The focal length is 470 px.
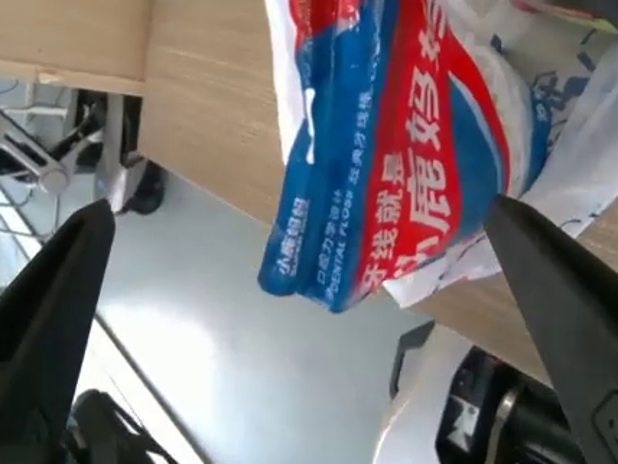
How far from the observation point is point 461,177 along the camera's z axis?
221 mm

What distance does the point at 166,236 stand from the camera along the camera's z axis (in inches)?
75.07

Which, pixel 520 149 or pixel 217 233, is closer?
pixel 520 149

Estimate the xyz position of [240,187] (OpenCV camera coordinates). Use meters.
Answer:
(-0.065, -0.042, 0.446)

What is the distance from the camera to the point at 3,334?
0.076 m

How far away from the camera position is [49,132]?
7.969 feet

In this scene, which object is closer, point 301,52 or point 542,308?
point 542,308

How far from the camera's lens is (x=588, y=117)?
245 millimetres

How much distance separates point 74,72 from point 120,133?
115.2 centimetres

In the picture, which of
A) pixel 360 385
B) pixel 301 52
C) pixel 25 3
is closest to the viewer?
pixel 301 52

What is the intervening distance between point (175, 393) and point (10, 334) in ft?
6.554

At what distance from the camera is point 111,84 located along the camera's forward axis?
0.569 meters

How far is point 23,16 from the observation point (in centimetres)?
46.8

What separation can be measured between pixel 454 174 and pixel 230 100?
286mm

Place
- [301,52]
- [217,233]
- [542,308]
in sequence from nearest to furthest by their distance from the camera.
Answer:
[542,308], [301,52], [217,233]

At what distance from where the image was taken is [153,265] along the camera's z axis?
1984mm

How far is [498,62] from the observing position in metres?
0.237

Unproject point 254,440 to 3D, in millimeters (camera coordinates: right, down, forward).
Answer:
(-183, 707, 1580)

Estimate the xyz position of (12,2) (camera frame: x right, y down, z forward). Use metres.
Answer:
(-0.303, -0.236, 0.456)

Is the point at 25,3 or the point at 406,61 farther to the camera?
the point at 25,3

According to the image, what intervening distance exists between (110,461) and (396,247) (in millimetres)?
431

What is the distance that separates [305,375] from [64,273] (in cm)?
140.4

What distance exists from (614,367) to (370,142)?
4.95 inches
